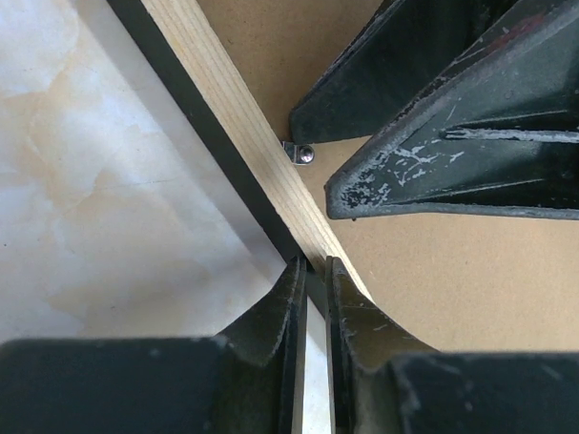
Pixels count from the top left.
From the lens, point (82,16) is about 11.7 centimeters away.
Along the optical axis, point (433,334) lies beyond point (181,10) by 8.8 centimeters.
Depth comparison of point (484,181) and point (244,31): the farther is point (244,31).
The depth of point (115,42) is 12.2 centimeters.
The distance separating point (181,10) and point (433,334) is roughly 18.1 centimeters.
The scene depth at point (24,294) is 11.6 centimeters.
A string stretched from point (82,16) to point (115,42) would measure 1.0 centimeters.
